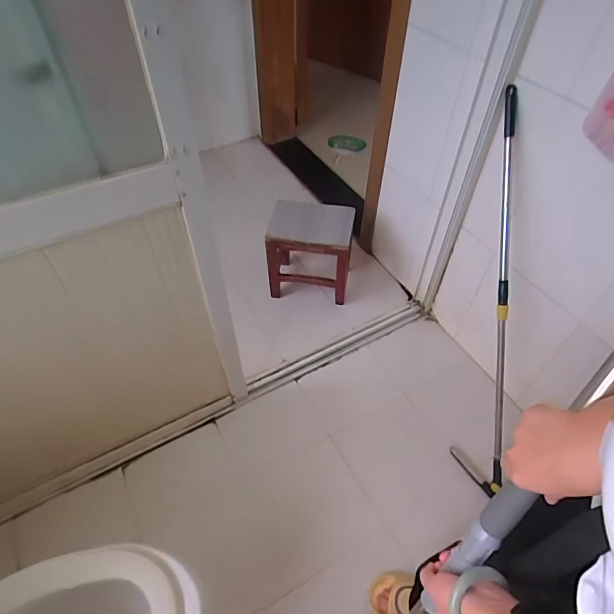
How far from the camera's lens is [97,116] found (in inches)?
25.45

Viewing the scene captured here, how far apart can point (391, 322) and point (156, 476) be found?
3.227 ft

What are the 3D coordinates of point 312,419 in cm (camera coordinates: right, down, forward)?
(1.7, 37.6, 142.7)

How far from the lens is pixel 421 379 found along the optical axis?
1.493m

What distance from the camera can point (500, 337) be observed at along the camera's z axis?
3.992 feet

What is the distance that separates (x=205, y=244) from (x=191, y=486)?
0.792 meters

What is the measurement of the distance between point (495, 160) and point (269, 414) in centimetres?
101.5

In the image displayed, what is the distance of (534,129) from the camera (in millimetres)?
910

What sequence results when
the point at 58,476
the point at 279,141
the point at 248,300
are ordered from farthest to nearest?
1. the point at 279,141
2. the point at 248,300
3. the point at 58,476

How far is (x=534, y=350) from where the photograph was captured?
1173 millimetres

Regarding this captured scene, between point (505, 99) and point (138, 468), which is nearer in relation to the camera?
point (505, 99)

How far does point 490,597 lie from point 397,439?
93.8cm

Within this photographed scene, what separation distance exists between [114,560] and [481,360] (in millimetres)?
1234

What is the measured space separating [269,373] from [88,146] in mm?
974

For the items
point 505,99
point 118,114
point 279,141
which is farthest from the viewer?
point 279,141

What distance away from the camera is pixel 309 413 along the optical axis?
143.6 centimetres

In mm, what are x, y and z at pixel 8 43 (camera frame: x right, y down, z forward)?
(-377, -333, 540)

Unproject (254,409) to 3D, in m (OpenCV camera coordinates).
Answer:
(-0.175, 0.339, 1.418)

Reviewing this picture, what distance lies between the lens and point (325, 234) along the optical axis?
1.652 metres

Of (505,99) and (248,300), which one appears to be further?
(248,300)

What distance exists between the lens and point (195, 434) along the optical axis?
4.470 feet

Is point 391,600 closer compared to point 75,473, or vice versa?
point 391,600

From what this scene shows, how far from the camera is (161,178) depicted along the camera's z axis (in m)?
0.750
